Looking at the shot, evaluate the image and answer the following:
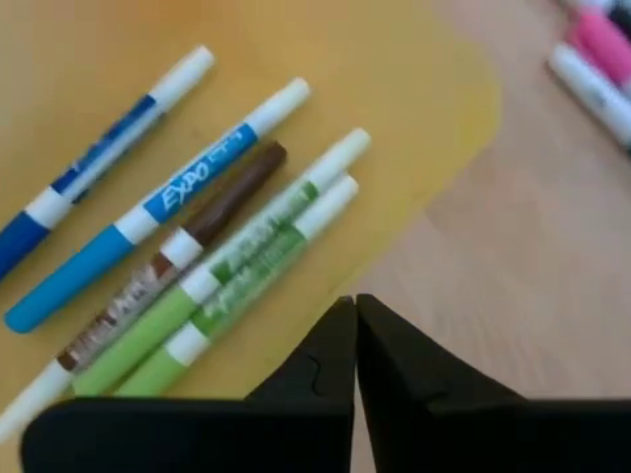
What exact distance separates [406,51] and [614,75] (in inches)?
3.68

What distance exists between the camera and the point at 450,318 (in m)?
0.170

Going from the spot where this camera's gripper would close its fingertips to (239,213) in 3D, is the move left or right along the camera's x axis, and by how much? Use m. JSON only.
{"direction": "left", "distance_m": 0.038}

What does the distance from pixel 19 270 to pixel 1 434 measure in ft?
0.182

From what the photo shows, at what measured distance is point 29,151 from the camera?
16.2 centimetres

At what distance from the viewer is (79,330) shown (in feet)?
0.496

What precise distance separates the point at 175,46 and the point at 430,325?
0.155m

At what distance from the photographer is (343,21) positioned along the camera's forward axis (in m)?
0.188

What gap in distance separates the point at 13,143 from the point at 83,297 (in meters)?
0.068

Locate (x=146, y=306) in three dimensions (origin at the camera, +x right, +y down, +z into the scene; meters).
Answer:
(-0.059, 0.025, 0.148)

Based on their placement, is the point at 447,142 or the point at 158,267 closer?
the point at 158,267

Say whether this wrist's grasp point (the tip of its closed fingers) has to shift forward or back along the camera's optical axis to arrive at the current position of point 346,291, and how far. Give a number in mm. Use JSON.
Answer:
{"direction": "forward", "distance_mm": 57}

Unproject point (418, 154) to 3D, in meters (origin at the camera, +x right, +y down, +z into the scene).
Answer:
(0.044, -0.035, 0.181)

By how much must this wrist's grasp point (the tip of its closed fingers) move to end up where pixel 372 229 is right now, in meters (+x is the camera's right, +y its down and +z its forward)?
(0.014, -0.022, 0.063)

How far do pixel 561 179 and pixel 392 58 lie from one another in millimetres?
91

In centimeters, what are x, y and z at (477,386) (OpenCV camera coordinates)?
(2.3, 2.2, 6.1)

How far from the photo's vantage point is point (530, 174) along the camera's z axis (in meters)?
0.186

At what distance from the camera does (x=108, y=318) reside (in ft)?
0.465

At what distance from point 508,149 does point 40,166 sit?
7.58 inches

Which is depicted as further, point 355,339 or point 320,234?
point 320,234

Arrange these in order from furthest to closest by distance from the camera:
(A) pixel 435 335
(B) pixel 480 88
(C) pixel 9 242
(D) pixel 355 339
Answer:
(B) pixel 480 88, (A) pixel 435 335, (C) pixel 9 242, (D) pixel 355 339

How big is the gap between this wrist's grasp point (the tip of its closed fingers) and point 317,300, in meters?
0.056

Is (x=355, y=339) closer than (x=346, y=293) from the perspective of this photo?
Yes

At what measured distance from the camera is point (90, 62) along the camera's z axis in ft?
0.563

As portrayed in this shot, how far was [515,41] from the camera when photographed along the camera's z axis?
199 mm

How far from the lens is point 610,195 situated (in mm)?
188

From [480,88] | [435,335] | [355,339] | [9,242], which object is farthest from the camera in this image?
[480,88]
